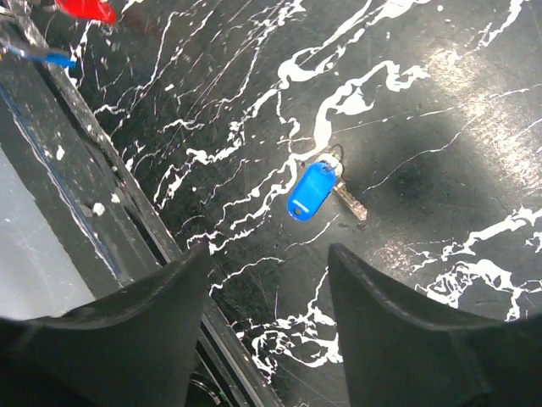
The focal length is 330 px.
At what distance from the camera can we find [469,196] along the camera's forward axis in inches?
7.86

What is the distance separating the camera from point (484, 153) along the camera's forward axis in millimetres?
191

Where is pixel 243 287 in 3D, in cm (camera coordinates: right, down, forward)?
(-2.4, 7.0, 28.9)

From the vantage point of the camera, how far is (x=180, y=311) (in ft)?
0.331

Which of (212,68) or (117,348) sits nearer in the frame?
(117,348)

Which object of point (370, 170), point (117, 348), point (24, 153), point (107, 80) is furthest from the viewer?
point (24, 153)

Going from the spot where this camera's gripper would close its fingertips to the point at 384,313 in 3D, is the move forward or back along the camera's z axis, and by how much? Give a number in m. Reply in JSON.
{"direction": "back", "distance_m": 0.075}

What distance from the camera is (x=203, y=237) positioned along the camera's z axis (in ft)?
0.970

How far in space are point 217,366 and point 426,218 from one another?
9.66 inches

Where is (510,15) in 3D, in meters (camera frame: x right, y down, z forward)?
(0.125, -0.100, 0.173)

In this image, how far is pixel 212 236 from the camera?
291 millimetres

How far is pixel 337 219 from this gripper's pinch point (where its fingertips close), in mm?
102

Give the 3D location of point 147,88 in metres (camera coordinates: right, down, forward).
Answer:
(-0.106, -0.102, 0.284)

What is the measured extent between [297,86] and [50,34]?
0.265m

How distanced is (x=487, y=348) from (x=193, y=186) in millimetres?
264

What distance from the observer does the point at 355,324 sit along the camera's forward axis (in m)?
0.099

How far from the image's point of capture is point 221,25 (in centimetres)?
24.2

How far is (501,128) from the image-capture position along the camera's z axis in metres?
0.185

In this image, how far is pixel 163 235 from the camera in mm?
320

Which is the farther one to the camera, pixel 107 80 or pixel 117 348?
pixel 107 80

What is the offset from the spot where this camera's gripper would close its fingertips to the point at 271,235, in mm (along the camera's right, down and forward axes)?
(1, 3, 116)

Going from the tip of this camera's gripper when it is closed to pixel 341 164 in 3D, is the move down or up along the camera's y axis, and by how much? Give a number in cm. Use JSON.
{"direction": "up", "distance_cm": 4.9}

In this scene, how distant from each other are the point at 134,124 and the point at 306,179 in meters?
0.171

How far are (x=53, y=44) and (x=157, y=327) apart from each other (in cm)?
35.6

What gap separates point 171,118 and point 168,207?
0.080 meters

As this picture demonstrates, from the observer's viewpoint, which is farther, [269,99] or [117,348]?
[269,99]

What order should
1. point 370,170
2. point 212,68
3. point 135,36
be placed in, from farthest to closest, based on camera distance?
1. point 135,36
2. point 212,68
3. point 370,170
